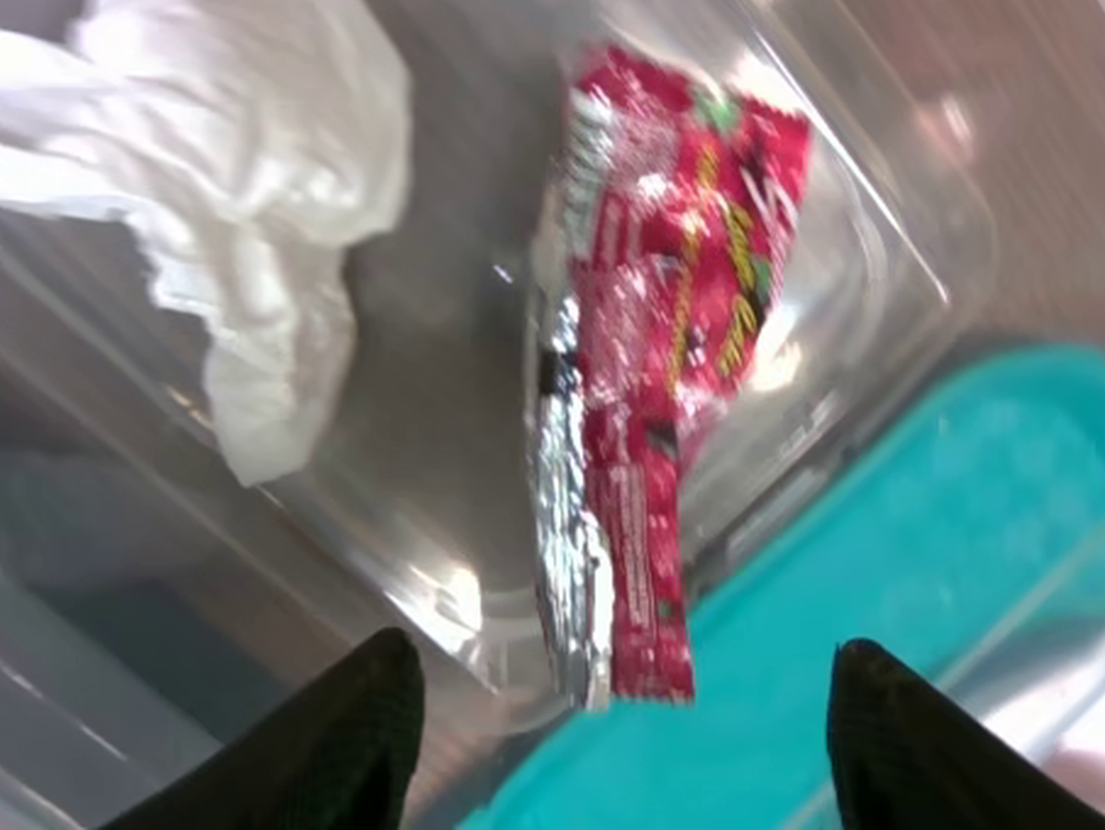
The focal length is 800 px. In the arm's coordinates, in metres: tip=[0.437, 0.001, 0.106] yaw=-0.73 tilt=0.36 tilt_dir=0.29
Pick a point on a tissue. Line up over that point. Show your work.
Tissue: pixel (206, 125)
Spot straight below the gripper: (559, 509)
Offset right in the image: about -0.059 m
Offset up in the image: about 0.071 m
Image right, in the arm's axes = (cos(yaw), sin(yaw)) = (cos(-0.73), sin(-0.73)) = (0.745, -0.667)
Image up, in the arm's axes = (-sin(yaw), cos(yaw)) = (0.667, 0.745)
Move = offset right * image right + offset up * image up = -0.059 * (0.745, -0.667) + 0.071 * (0.667, 0.745) = (0.003, 0.092) m
Target = tip + move = (0.437, 0.001) + (0.003, 0.092) = (0.440, 0.093) m
Length of the move = sqrt(0.003^2 + 0.092^2) = 0.092 m
Already lined up (within 0.02 m)? 0.092 >= 0.02, so no
